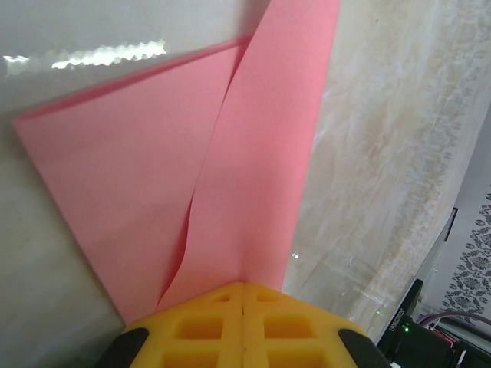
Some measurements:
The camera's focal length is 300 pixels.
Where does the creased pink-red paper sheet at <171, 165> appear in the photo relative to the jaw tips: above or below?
above
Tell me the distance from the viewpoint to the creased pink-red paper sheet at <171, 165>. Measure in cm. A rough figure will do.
6
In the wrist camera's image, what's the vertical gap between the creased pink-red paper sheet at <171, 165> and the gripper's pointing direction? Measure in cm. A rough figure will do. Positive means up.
5
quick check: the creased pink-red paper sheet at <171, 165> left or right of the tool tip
left
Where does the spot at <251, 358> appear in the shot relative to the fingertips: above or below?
below
